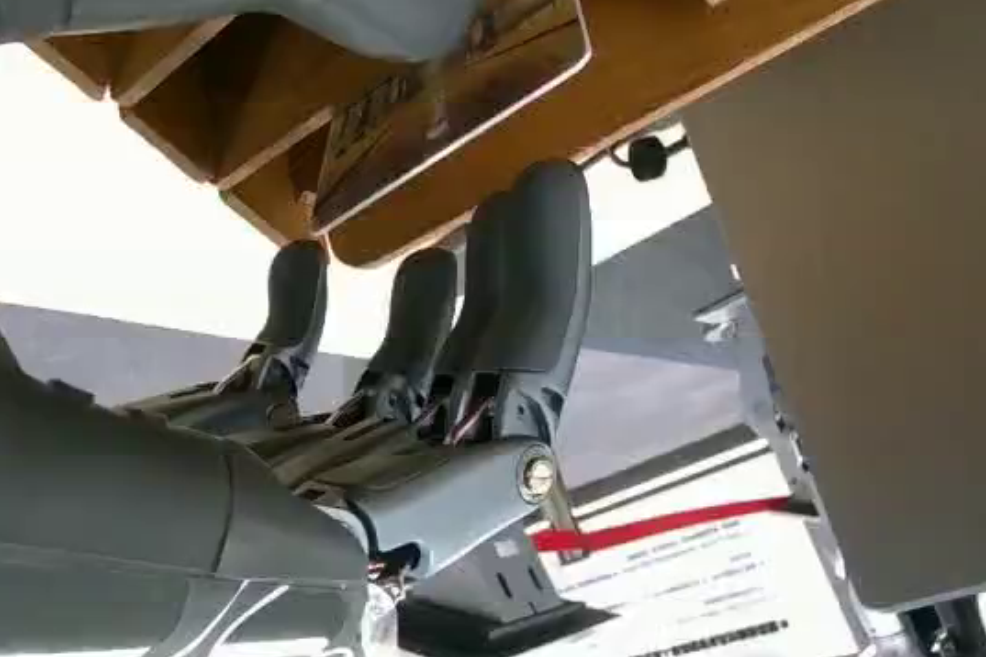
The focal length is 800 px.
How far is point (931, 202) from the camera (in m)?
0.26
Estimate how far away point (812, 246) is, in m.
0.28
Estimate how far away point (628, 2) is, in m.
0.16
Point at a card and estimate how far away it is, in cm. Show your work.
Location: (454, 85)
Opposite edges: (312, 192), (579, 3)
Size in pixels = √((579 - 312)² + (192 - 3)²) = 327 px
Physical size ≈ 5.5 cm
Distance = focal length × physical size / size in pixels = 800 × 5.5 / 327 = 13.5 cm
